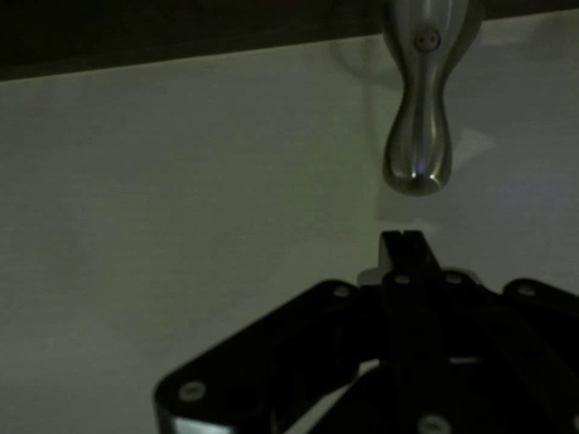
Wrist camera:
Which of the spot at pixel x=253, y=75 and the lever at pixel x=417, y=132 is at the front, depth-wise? The lever at pixel x=417, y=132
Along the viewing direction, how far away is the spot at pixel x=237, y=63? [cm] 35.2 centimeters
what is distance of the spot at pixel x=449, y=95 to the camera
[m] 0.300 meters
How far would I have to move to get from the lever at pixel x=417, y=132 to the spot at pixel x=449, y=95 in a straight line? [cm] 15.2 centimeters
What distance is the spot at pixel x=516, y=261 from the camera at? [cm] 27.2 centimeters
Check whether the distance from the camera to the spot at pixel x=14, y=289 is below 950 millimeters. Yes
